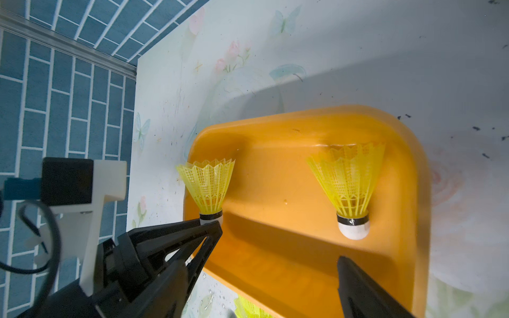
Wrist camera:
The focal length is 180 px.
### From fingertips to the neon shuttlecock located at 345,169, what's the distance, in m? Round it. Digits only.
0.10

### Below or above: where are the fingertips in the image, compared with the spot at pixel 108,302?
above

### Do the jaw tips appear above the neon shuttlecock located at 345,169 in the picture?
no

